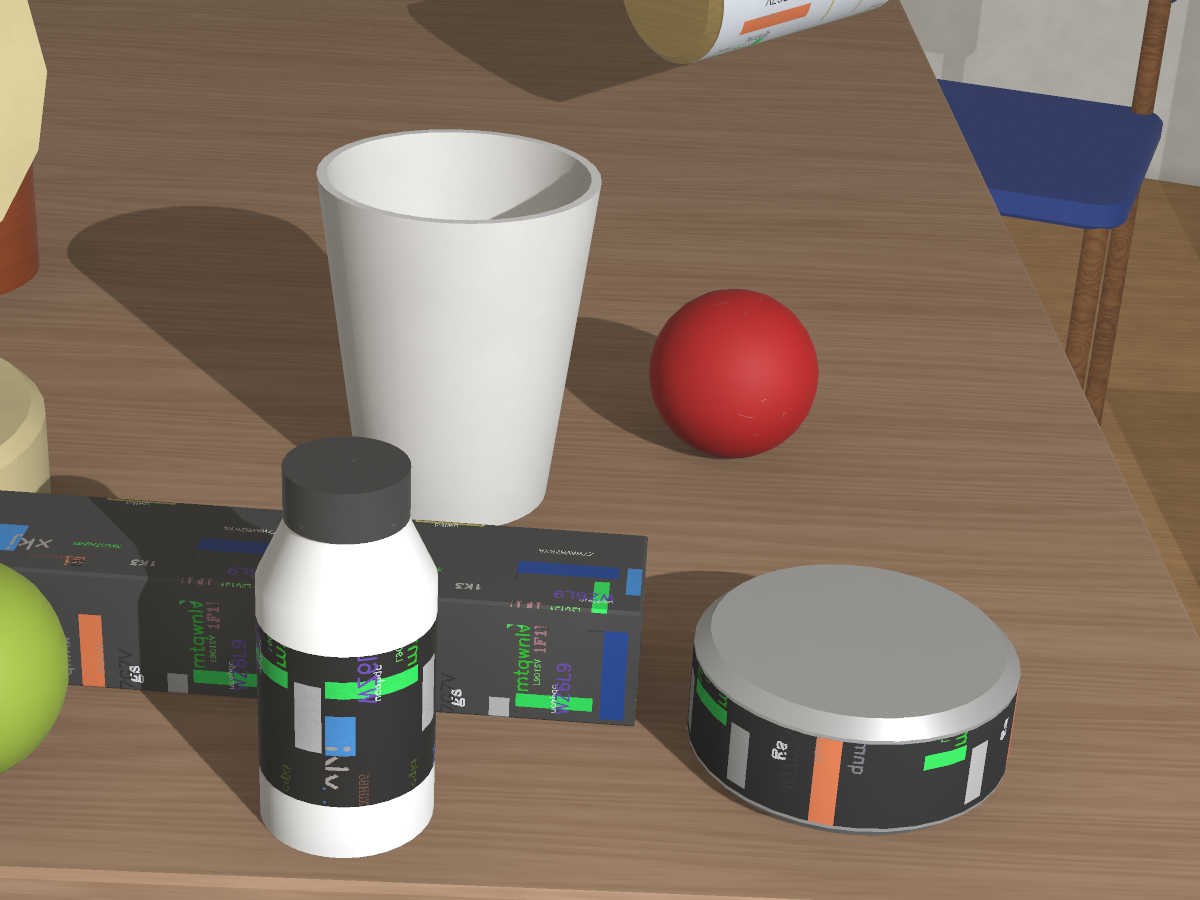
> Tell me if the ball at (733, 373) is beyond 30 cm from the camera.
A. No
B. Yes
B
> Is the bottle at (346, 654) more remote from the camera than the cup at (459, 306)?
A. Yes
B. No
B
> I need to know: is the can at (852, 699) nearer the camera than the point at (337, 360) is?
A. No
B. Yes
B
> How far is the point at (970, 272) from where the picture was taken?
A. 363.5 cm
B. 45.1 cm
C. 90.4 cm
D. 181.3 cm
C
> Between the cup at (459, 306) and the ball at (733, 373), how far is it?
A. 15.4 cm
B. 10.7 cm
B
